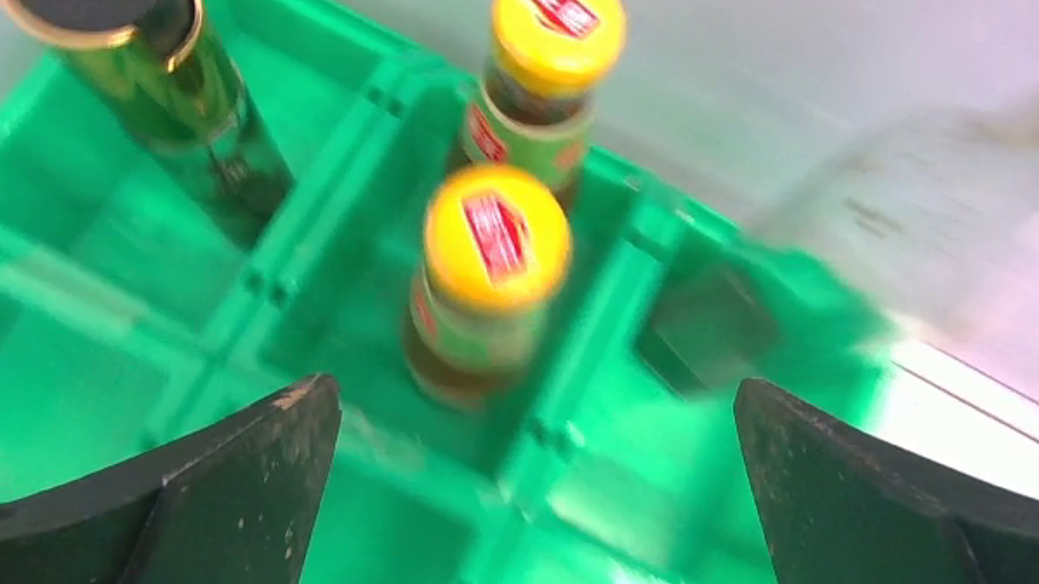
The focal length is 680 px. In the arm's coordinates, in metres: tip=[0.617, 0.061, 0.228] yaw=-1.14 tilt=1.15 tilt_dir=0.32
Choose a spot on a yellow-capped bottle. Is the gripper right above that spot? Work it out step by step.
Yellow-capped bottle: at (558, 18)
Where the gripper would land: (452, 448)
Gap right in the picture ≈ 0.003 m
Gap up in the picture ≈ 0.091 m
Picture right, in the arm's axes = (cos(yaw), sin(yaw)) = (cos(-1.14), sin(-1.14)) = (0.418, -0.909)
Picture up, in the arm's axes = (-sin(yaw), cos(yaw)) = (0.909, 0.418)
Move = gap right × picture right + gap up × picture up = 0.003 × (0.418, -0.909) + 0.091 × (0.909, 0.418) = (0.084, 0.035) m
New position = tip + move = (0.617, 0.061) + (0.084, 0.035) = (0.701, 0.096) m
Length of the move = √(0.084² + 0.035²) = 0.091 m
Lined up (within 0.02 m)? 0.091 ≥ 0.02, so no
